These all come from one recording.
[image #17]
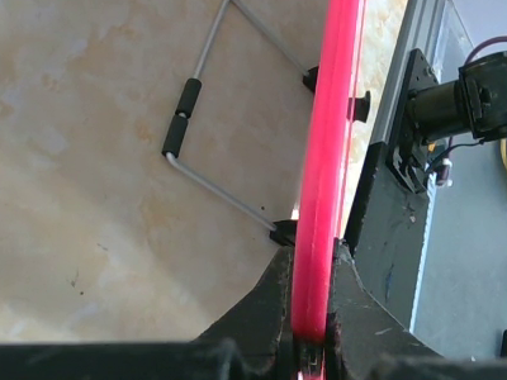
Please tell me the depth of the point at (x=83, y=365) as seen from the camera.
3.5 cm
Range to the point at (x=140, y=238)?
28.9 cm
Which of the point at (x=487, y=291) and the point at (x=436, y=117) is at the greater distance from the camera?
The point at (x=487, y=291)
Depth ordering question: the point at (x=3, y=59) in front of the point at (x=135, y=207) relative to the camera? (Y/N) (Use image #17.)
Y
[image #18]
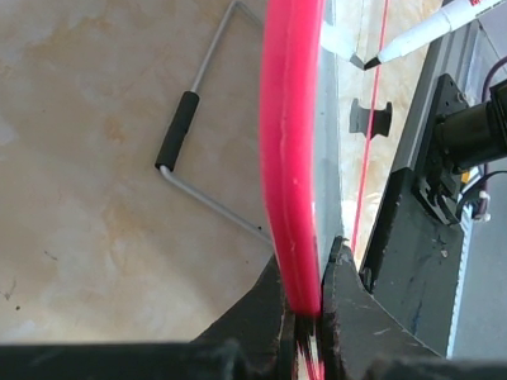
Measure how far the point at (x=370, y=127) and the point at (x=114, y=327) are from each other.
28.2 cm
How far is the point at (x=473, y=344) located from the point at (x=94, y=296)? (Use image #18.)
39.5 cm
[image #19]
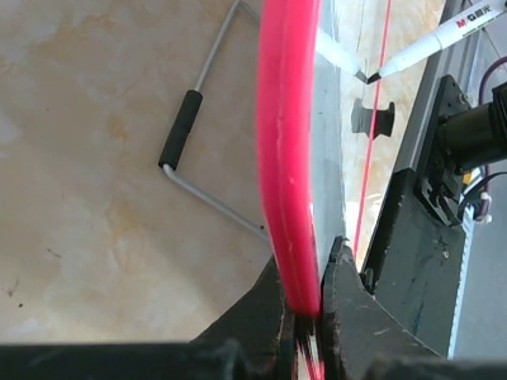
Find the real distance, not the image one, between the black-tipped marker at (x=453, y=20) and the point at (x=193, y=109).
15.7 cm
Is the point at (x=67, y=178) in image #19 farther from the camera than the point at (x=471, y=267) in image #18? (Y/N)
N
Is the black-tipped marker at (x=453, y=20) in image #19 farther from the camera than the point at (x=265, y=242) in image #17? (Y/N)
N
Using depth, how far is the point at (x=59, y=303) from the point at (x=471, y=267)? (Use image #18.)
43.0 cm
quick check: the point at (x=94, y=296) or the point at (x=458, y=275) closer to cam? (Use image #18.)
The point at (x=94, y=296)
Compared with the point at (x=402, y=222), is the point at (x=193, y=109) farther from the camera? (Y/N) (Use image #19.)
N
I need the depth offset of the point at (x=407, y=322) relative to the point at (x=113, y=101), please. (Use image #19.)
13.2 cm
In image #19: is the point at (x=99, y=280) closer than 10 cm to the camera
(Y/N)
N
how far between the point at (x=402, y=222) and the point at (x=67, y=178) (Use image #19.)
29.6 cm
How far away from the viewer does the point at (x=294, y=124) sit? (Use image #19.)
7.4 cm
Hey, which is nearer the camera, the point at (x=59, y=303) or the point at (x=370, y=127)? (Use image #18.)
The point at (x=59, y=303)
